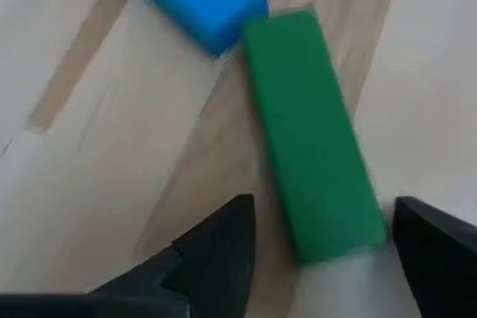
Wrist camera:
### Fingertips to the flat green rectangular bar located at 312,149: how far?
It's 0.7 inches.

